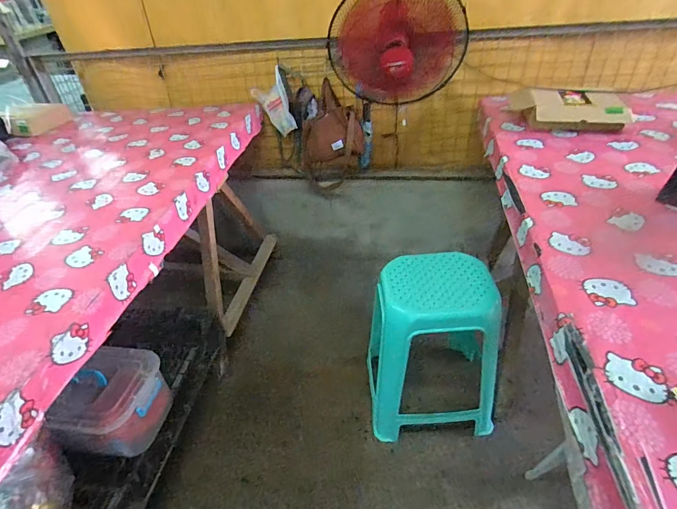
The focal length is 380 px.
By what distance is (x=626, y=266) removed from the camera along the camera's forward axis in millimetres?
750

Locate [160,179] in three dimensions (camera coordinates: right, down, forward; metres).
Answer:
(-0.564, -0.239, 1.199)

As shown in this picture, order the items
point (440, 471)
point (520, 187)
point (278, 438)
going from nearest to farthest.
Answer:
point (520, 187)
point (440, 471)
point (278, 438)

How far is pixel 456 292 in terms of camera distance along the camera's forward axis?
1.08 m

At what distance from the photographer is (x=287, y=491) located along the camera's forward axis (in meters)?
1.29

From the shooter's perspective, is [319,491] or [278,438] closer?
[319,491]

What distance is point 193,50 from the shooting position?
1708mm

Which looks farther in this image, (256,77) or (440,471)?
(256,77)

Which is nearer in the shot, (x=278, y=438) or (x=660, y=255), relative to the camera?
(x=660, y=255)

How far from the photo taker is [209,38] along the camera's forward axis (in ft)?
5.42

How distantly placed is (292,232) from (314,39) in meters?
0.92

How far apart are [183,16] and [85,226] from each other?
1141mm

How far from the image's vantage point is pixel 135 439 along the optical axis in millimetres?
1070

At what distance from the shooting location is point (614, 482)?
1.537ft

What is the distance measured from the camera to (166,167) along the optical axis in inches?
49.54

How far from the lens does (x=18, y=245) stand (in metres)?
0.96

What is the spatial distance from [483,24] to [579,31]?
360 mm

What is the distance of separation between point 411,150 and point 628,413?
4.860 ft

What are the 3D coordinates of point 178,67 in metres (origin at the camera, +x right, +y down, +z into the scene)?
(-0.744, -0.870, 1.758)

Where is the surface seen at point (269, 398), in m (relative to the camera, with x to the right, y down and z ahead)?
(-0.325, 0.675, 1.776)

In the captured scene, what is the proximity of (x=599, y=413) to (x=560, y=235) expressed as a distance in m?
0.41

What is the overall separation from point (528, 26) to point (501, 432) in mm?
1495

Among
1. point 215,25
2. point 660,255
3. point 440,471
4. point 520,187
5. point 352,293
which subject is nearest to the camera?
point 660,255
